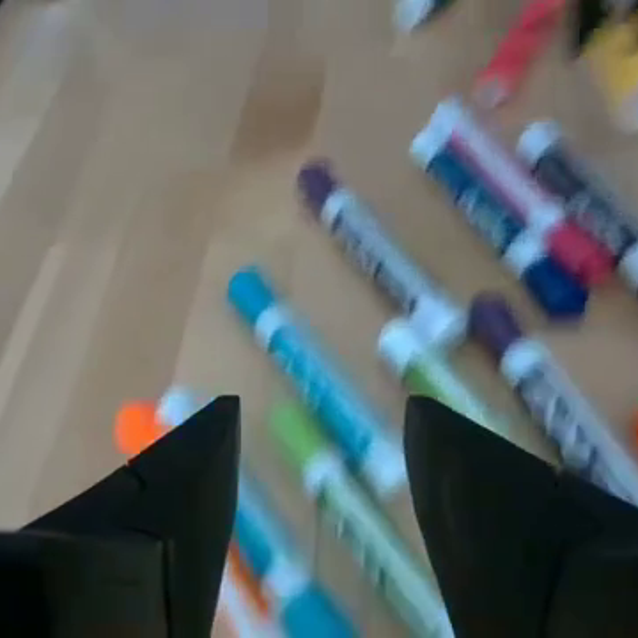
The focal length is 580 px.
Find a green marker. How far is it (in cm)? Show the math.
Position in the image: (360, 525)
Opposite edges: (339, 538), (376, 510)
Size in the image = sqrt((376 - 339)^2 + (538 - 510)^2) = 46 px
Real size: about 1.7 cm
Depth = focal length * real size / size in the image = 580 * 1.7 / 46 = 21.4 cm
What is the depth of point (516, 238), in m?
0.254
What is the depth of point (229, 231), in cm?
30.4
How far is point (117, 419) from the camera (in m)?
0.241
